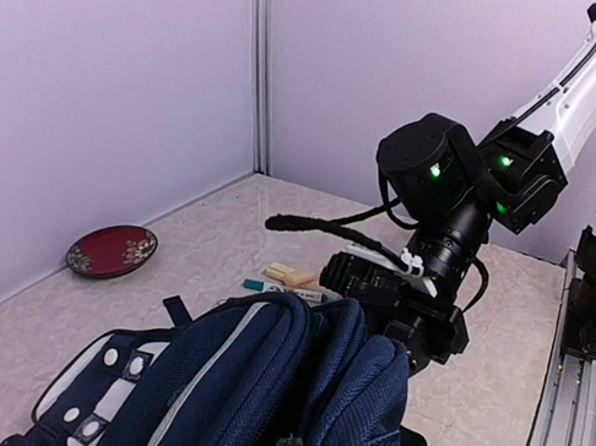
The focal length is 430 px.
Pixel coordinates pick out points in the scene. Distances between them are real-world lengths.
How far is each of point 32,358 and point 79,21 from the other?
512mm

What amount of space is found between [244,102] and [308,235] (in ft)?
1.30

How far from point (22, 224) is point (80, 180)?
127mm

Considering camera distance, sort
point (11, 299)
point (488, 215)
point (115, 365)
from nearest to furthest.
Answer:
point (115, 365) → point (488, 215) → point (11, 299)

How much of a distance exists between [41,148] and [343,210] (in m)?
0.57

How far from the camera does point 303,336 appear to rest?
4.94 inches

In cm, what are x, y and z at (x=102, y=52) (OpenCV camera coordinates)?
(-32.7, -29.0, 64.0)

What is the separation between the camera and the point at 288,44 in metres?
0.92

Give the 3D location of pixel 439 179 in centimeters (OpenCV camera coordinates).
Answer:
(10.4, -3.3, 30.8)

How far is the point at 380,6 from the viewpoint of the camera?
76.5 cm

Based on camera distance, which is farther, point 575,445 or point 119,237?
point 119,237

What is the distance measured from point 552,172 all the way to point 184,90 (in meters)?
0.70

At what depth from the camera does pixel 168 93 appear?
784 mm

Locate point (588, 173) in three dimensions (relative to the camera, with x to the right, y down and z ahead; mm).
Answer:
(522, -96, 658)

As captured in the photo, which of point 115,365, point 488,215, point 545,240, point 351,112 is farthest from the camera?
point 351,112

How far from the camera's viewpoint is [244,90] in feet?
3.13

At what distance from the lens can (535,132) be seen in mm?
325

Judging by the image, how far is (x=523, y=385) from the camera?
0.44 m

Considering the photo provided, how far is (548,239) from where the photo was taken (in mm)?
745

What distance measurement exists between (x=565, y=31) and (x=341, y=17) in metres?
0.44

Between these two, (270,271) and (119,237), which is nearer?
(270,271)

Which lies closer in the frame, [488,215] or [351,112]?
[488,215]

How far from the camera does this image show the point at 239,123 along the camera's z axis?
0.97 m
